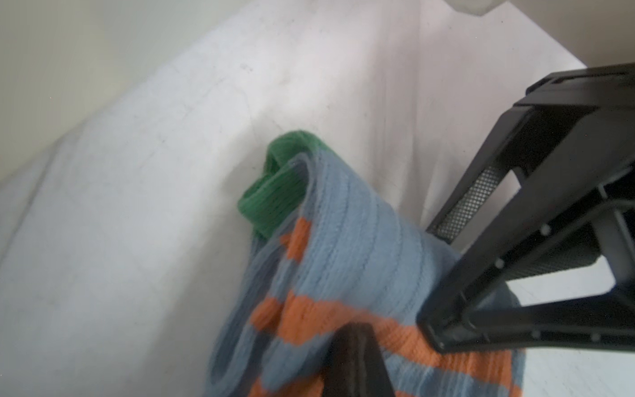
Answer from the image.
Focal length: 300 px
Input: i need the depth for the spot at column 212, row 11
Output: 10.8 cm.
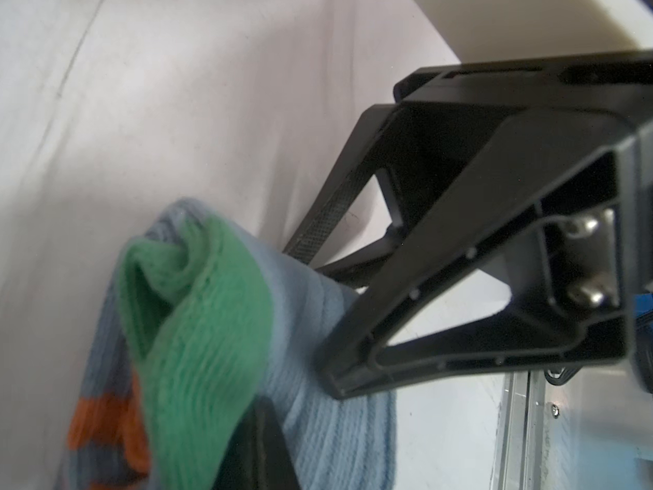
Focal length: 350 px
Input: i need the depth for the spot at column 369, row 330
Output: 9.3 cm.
